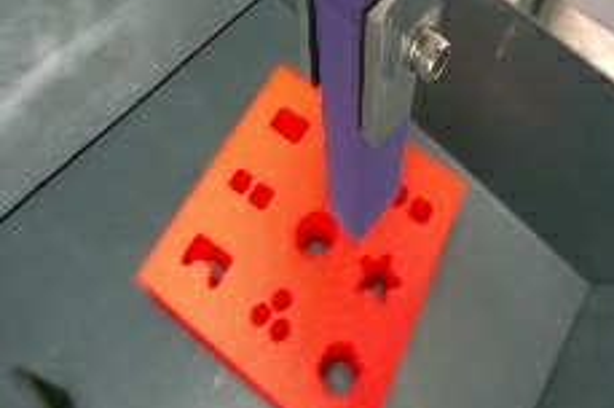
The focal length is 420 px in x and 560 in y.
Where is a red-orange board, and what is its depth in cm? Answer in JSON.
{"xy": [256, 267], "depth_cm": 38.2}
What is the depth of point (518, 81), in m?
0.41
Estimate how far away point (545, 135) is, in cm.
41.2
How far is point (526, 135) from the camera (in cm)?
42.5
